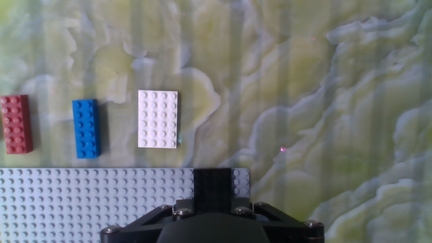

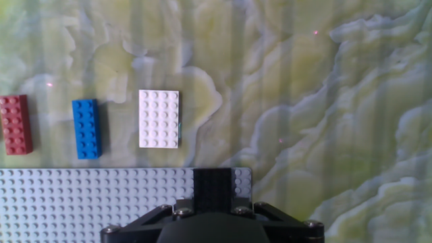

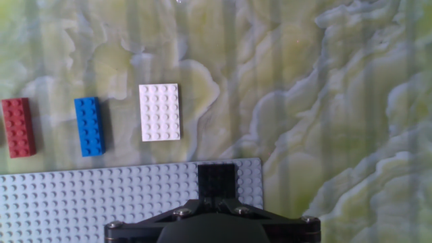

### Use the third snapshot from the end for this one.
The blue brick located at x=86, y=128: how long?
4.7 cm

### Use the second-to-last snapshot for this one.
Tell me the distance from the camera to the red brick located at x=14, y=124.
24.1 cm

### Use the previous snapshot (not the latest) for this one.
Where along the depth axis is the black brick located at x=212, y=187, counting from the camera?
24.2 cm

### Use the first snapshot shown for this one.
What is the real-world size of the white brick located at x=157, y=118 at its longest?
4.8 cm

